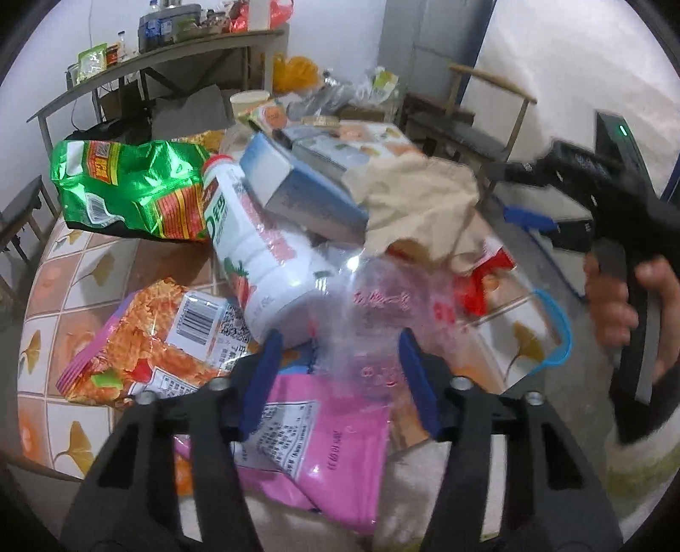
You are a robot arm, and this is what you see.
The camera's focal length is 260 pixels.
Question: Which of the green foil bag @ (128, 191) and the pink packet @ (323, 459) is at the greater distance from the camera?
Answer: the green foil bag

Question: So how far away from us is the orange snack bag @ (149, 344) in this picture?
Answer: 13.3 cm

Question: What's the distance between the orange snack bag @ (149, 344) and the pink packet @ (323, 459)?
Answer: 13.0 cm

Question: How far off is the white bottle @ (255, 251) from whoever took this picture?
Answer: 14.3 cm

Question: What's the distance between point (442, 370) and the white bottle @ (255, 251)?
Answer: 11.4 cm

